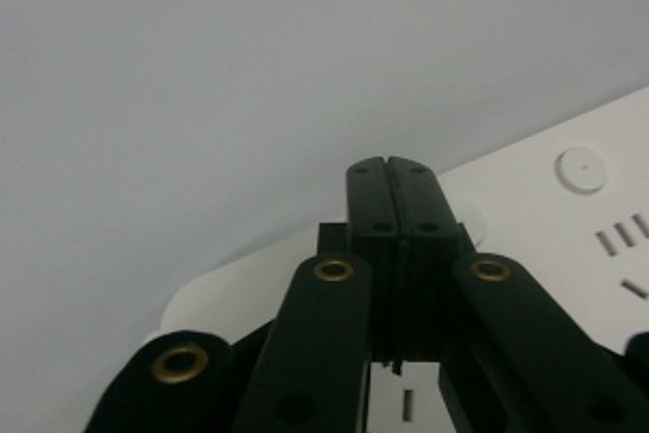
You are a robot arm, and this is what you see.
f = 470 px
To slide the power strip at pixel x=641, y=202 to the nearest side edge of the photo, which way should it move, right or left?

right

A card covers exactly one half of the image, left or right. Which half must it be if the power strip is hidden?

right

